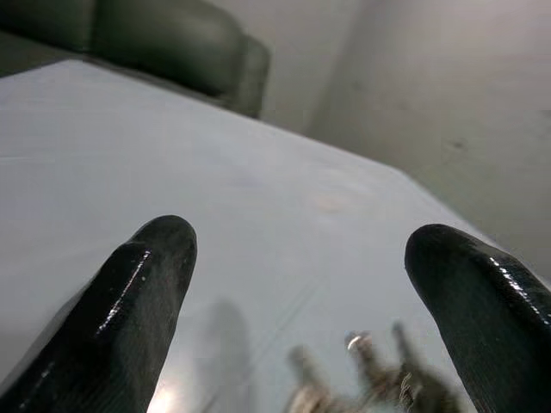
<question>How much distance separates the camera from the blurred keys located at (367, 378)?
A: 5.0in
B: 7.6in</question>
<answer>B</answer>
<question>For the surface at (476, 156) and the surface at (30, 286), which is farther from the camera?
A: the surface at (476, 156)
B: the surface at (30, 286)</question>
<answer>A</answer>
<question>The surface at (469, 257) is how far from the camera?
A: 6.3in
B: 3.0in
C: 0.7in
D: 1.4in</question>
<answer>B</answer>
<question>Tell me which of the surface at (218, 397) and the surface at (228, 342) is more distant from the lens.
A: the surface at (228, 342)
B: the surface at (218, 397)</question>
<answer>A</answer>
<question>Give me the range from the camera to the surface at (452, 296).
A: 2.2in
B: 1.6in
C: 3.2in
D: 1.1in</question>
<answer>C</answer>
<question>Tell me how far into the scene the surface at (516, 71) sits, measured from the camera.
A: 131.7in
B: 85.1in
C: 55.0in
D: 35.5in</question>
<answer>D</answer>
